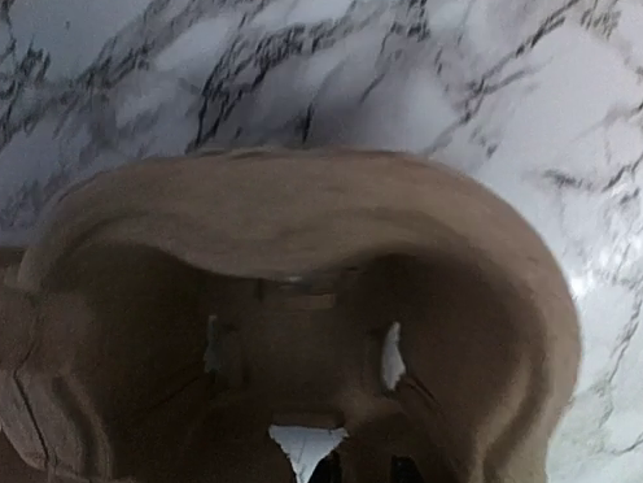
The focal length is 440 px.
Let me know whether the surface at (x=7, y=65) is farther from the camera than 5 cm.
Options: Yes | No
Yes
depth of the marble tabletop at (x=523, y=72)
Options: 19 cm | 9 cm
9 cm
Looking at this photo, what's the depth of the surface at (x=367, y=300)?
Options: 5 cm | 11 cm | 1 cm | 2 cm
11 cm
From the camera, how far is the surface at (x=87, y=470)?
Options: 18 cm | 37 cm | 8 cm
8 cm
